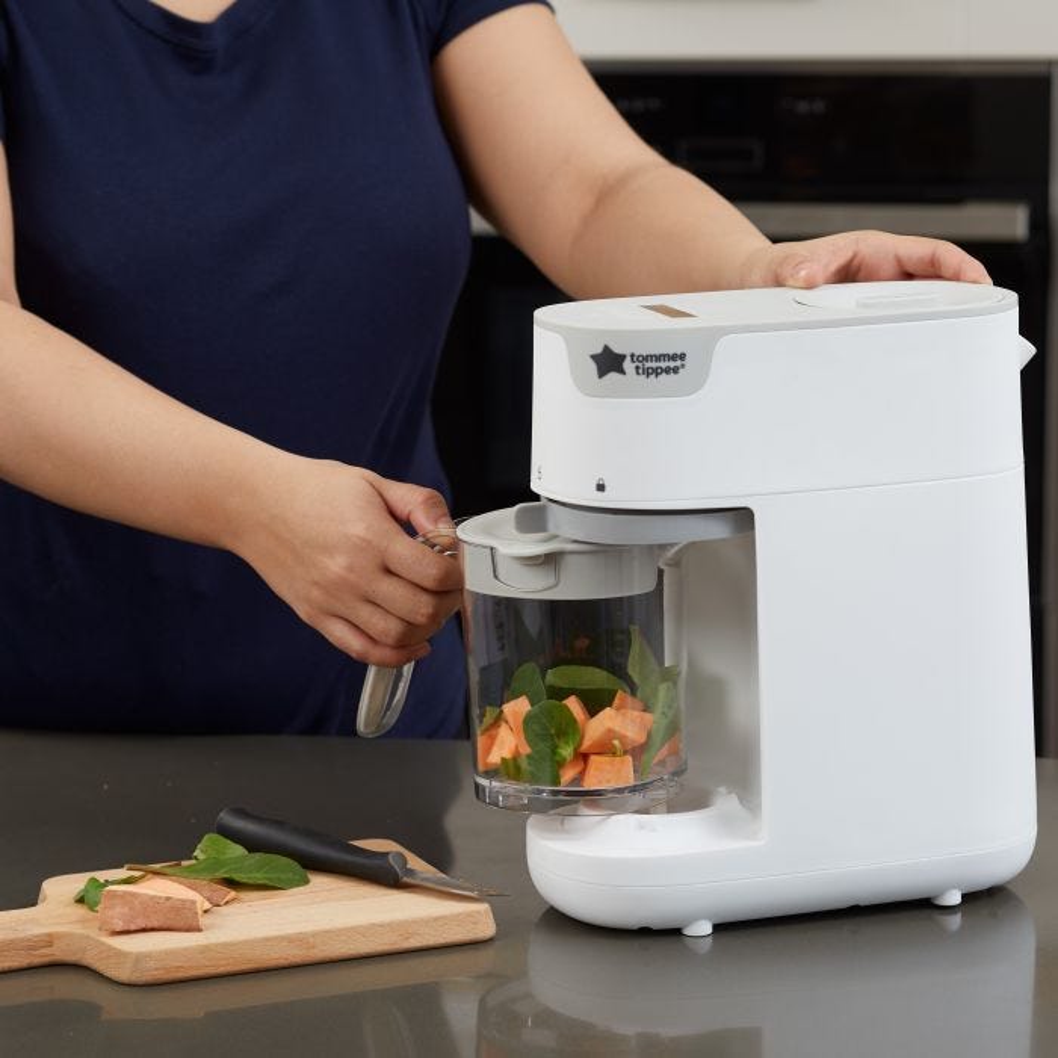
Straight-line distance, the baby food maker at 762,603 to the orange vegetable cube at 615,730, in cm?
8.2 cm
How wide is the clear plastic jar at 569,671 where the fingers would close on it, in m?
0.085 m
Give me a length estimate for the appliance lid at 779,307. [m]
0.200 m
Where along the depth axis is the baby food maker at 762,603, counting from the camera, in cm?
124.0 cm
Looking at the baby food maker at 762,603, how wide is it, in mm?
244 mm
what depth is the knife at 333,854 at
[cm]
129.3 cm
